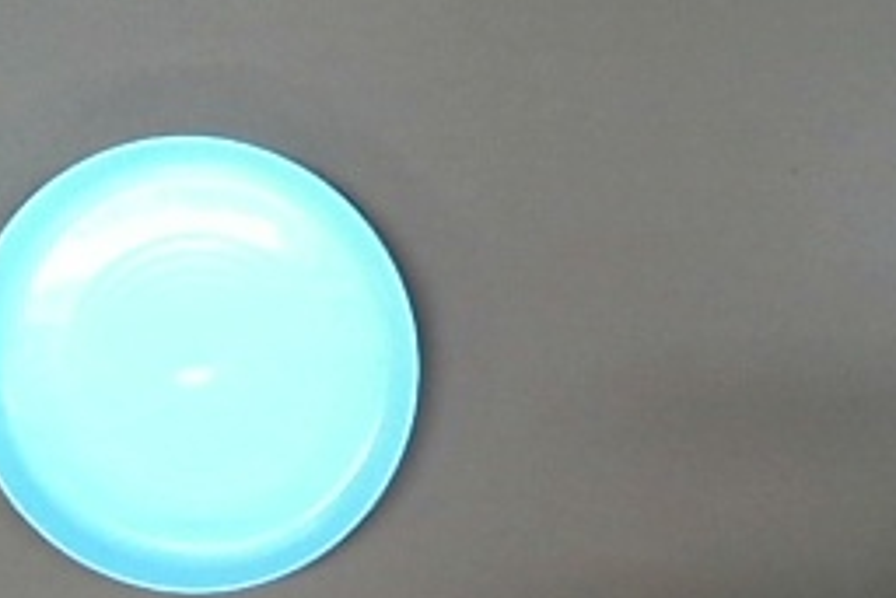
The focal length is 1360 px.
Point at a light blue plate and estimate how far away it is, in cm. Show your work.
Position in the image: (187, 323)
Endpoints: (190, 138), (190, 592)
Apparent size = 592 - 138 = 454 px
Actual size ≈ 18.6 cm
Depth = focal length · actual size / apparent size = 1360 · 18.6 / 454 = 55.7 cm
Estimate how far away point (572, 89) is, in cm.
55.4
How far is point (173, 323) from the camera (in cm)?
56.3
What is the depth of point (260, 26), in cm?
55.2
